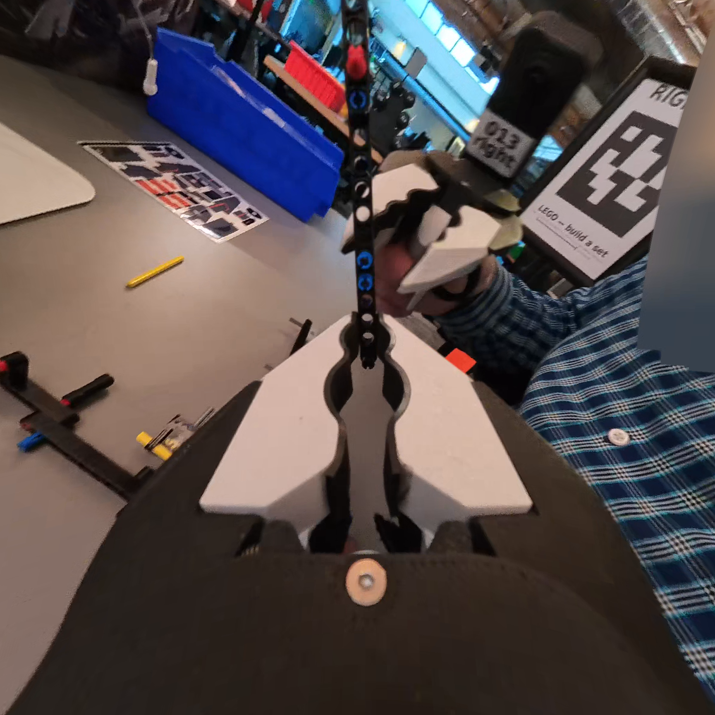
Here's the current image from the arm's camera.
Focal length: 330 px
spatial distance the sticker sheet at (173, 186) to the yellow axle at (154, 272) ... 18.0 centimeters
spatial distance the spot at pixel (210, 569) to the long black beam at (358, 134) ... 12.0 centimeters
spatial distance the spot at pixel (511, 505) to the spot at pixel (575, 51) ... 22.7 centimeters
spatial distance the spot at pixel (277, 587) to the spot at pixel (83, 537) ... 15.8 centimeters
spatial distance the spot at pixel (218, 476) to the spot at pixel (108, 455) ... 15.2 centimeters
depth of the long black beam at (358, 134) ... 10.6 centimeters
